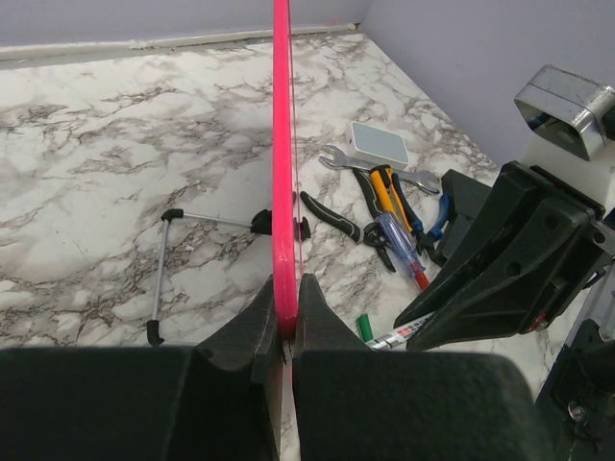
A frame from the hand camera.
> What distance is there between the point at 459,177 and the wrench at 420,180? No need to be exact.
About 76 mm, straight-line.
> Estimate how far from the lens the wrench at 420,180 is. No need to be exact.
I'd estimate 635 mm.
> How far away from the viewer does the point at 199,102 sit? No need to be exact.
Around 537 mm.
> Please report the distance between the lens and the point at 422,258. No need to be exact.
Depth: 540 mm.
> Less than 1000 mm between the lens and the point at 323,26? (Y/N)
Y
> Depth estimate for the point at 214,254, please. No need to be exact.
I'd say 419 mm.
